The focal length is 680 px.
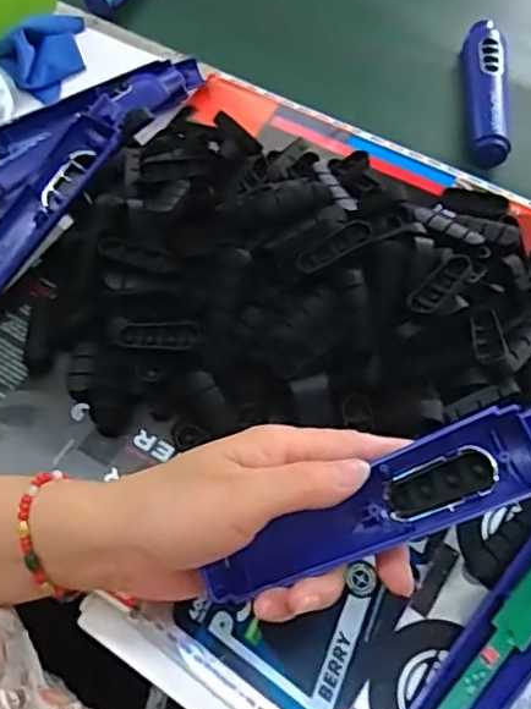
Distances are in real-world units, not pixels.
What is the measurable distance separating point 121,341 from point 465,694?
10.14 inches

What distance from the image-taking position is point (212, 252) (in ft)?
1.349

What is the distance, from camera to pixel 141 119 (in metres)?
0.504

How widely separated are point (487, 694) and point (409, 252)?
0.753 feet

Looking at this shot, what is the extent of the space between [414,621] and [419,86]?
0.459 metres

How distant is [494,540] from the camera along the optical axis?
1.233 feet

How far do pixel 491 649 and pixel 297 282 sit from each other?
0.214 meters

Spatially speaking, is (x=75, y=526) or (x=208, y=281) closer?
(x=75, y=526)

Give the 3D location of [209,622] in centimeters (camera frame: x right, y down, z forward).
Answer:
(-2.8, 13.5, 35.7)

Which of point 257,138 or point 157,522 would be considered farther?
point 257,138

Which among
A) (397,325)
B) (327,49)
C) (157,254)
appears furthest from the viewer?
(327,49)

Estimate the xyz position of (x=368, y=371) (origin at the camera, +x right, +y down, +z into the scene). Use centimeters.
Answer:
(5.8, 0.9, 38.2)

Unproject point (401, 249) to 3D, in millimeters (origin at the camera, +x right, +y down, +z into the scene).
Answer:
(80, -61, 395)

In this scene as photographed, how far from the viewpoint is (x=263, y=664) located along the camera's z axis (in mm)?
348

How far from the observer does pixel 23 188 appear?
18.67 inches

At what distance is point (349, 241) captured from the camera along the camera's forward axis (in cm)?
40.0

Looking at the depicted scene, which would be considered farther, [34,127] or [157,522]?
[34,127]

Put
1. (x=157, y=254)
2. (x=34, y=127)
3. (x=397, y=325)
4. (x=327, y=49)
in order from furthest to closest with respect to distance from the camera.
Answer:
(x=327, y=49), (x=34, y=127), (x=157, y=254), (x=397, y=325)

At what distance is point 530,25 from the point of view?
0.652 metres

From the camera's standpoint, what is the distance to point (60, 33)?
569 mm

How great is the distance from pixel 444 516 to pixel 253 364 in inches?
5.73

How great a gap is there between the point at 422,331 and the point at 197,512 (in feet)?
0.572

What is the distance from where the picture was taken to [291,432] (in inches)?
12.31
